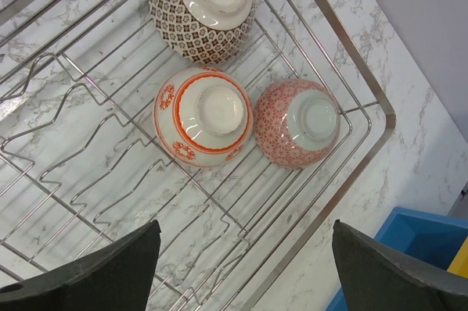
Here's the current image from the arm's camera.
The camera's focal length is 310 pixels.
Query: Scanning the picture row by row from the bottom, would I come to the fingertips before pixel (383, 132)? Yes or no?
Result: yes
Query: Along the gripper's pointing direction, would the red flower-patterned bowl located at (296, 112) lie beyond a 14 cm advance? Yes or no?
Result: yes
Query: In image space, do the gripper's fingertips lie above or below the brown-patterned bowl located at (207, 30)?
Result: below
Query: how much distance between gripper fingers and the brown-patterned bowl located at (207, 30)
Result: 23.5 cm
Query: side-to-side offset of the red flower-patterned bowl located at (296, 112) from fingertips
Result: right by 5.5 cm
